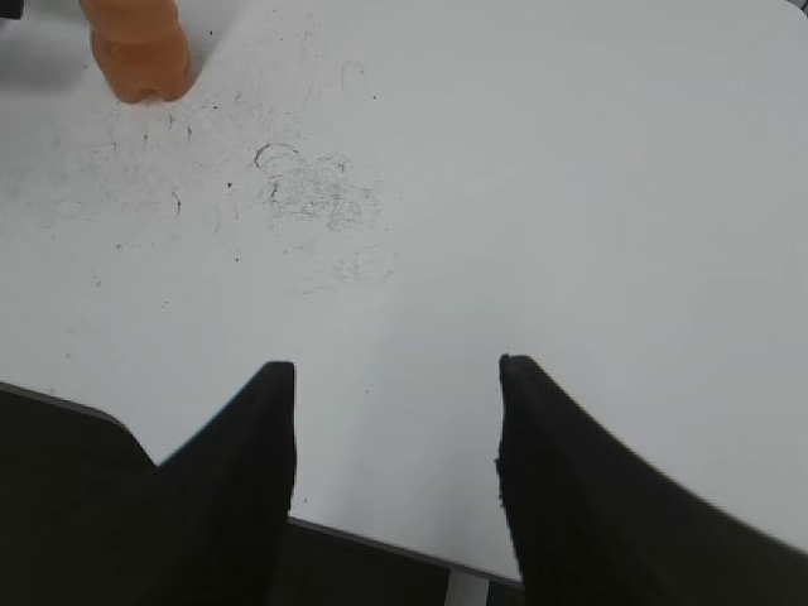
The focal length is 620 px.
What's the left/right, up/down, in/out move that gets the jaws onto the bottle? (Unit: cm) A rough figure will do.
15 centimeters left; 5 centimeters up; 32 centimeters forward
